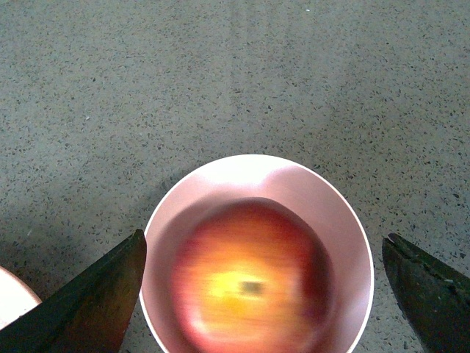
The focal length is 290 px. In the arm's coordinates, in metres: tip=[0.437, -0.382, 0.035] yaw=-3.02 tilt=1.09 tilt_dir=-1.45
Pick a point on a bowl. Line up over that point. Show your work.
Bowl: at (338, 213)
Spot straight below the gripper: (246, 296)
Offset right in the image ≈ 0.047 m
Offset up in the image ≈ 0.033 m
Image right, in the arm's axes = (cos(yaw), sin(yaw)) = (cos(-3.02), sin(-3.02)) = (-0.993, -0.121)
Image up, in the arm's axes = (-sin(yaw), cos(yaw)) = (0.121, -0.993)
Move = offset right * image right + offset up * image up = 0.047 * (-0.993, -0.121) + 0.033 * (0.121, -0.993) = (-0.043, -0.038) m
Goal = tip + move = (0.437, -0.382) + (-0.043, -0.038) = (0.394, -0.420) m
Distance to move = sqrt((-0.043)^2 + (-0.038)^2) = 0.057 m
Lined up already (within 0.02 m)? 0.057 >= 0.02, so no
